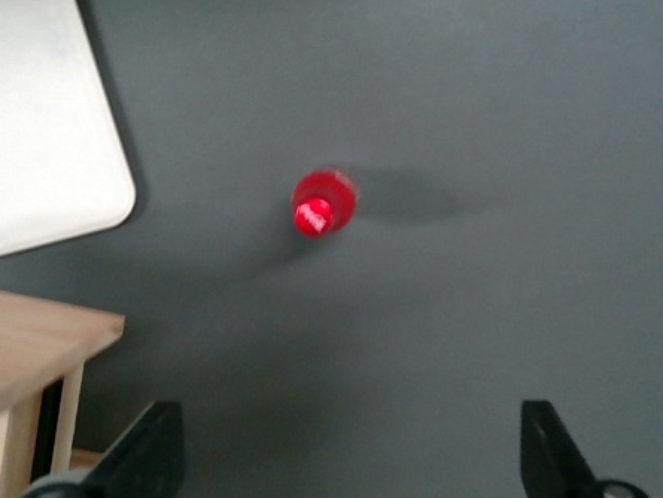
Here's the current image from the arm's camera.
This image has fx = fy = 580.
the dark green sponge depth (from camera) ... Not found.
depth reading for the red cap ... 0.413 m.
